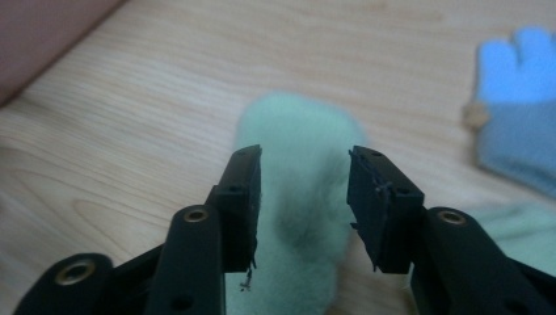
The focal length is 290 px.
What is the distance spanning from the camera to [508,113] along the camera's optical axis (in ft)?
0.50

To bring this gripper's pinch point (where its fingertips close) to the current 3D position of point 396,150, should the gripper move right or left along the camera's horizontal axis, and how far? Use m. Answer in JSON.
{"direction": "right", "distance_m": 0.058}

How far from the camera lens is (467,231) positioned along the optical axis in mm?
60

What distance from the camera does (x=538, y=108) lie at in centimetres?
15.2

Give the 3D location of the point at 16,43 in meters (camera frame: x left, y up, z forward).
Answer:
(0.172, 0.075, 0.187)

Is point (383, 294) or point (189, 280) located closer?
point (189, 280)

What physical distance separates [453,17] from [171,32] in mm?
215

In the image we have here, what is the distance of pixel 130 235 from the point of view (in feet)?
0.48

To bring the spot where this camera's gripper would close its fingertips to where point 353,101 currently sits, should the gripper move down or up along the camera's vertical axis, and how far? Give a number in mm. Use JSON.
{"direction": "up", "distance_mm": 41}

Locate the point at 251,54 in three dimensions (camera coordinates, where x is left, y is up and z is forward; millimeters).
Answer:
(19, 74, 205)

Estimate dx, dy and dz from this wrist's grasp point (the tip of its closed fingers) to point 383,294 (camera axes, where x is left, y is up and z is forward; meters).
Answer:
(-0.038, -0.054, 0.013)

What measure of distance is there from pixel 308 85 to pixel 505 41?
13.5 cm

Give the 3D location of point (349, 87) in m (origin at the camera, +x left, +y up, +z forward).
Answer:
(-0.047, 0.045, 0.184)

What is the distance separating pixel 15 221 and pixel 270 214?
146 mm

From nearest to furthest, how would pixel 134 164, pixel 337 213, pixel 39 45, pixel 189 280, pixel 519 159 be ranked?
1. pixel 189 280
2. pixel 337 213
3. pixel 519 159
4. pixel 134 164
5. pixel 39 45

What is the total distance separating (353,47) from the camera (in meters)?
0.20

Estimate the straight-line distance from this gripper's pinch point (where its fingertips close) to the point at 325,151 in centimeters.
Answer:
1.7

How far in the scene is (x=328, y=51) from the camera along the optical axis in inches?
7.91

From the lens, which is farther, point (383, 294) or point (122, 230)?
point (122, 230)

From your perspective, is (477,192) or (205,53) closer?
(477,192)

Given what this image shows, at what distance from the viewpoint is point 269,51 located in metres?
0.20

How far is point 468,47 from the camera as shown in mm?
194

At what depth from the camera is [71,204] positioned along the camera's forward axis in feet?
0.51

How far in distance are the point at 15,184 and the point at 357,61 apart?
8.87 inches

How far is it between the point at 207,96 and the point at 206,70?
25 mm

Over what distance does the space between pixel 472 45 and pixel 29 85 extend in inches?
12.40

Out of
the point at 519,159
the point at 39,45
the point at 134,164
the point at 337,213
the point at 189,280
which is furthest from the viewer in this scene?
the point at 39,45
